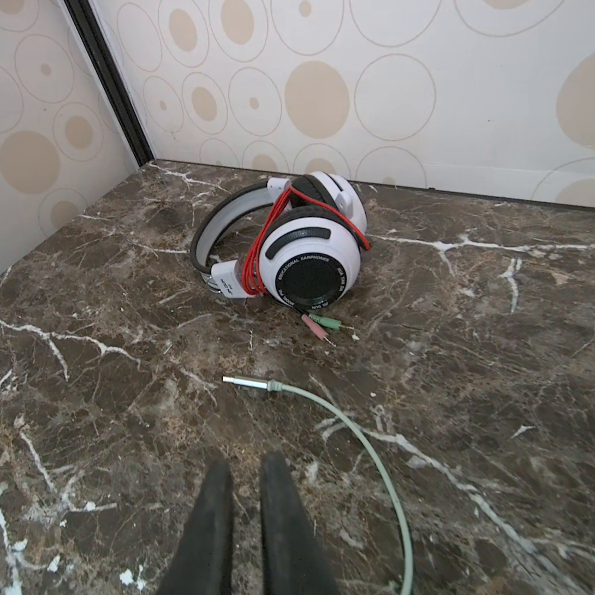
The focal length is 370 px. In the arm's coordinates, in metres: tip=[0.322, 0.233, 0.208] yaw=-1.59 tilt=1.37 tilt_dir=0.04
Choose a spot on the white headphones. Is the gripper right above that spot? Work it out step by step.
White headphones: at (301, 263)
Going straight down, the gripper lands: below the picture
Offset right in the picture ≈ 0.022 m
Offset up in the picture ≈ 0.215 m
Picture right, in the arm's axes = (cos(yaw), sin(yaw)) = (cos(-1.59), sin(-1.59)) = (-0.019, -1.000)
Picture up, in the arm's axes = (-sin(yaw), cos(yaw)) = (1.000, -0.019)
Move = offset right * picture right + offset up * picture up = 0.022 * (-0.019, -1.000) + 0.215 * (1.000, -0.019) = (0.215, -0.026) m
Goal = tip + move = (0.322, 0.233) + (0.215, -0.026) = (0.537, 0.207) m
Length of the move = sqrt(0.215^2 + (-0.026)^2) = 0.217 m
Lined up (within 0.02 m)? 0.217 >= 0.02, so no
